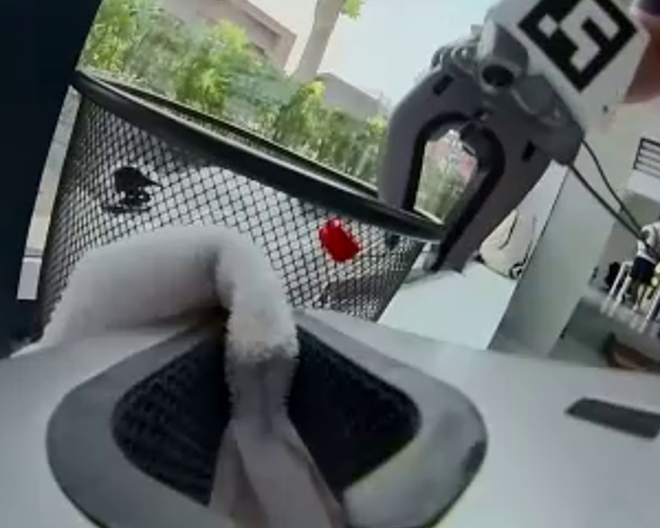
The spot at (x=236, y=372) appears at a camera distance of 7.7 centimetres.
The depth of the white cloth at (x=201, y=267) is 7.7 centimetres.
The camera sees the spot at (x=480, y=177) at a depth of 20.9 centimetres.
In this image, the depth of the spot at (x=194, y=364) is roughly 6.9 centimetres.
